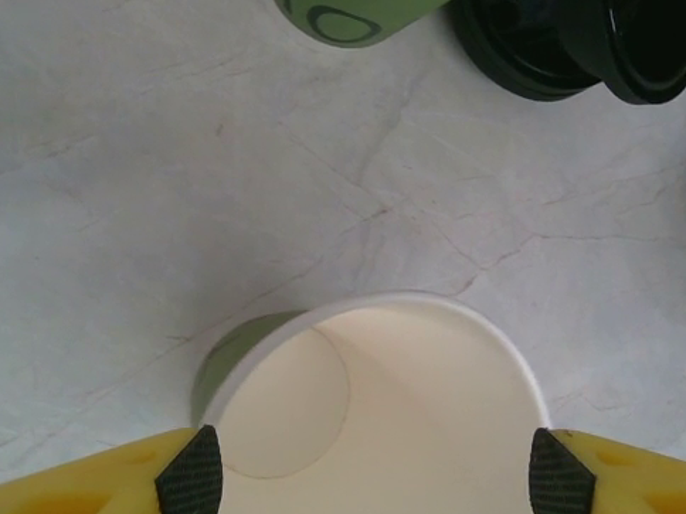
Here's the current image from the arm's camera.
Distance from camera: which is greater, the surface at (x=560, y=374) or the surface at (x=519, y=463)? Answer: the surface at (x=560, y=374)
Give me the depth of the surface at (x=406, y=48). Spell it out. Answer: ten inches
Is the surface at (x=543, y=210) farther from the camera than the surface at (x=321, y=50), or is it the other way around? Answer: the surface at (x=543, y=210)
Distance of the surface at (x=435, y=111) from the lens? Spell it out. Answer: ten inches
